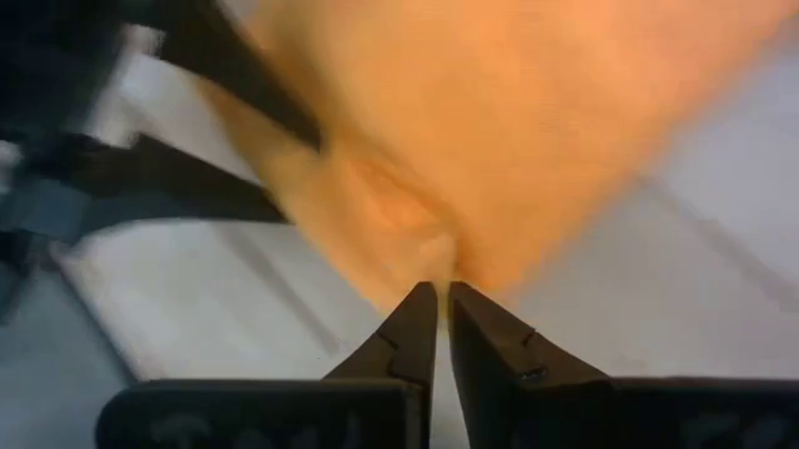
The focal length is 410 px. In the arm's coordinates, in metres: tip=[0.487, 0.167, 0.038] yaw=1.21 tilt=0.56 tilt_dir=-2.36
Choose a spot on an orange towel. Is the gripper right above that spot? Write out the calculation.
Orange towel: pixel (497, 105)
Going straight down, the gripper lands at: (480, 268)
Error right in the picture ~ 0.001 m
Error up in the picture ~ 0.056 m
Picture right, in the arm's axes = (cos(yaw), sin(yaw)) = (cos(1.21), sin(1.21)) = (0.353, 0.936)
Picture up, in the arm's axes = (-sin(yaw), cos(yaw)) = (-0.936, 0.353)
Move = error right * picture right + error up * picture up = 0.001 * (0.353, 0.936) + 0.056 * (-0.936, 0.353) = (-0.052, 0.021) m
Target = tip + move = (0.487, 0.167) + (-0.052, 0.021) = (0.435, 0.188) m
Length of the move = sqrt((-0.052)**2 + 0.021**2) = 0.056 m
Lined up (within 0.02 m)? 0.056 >= 0.02, so no
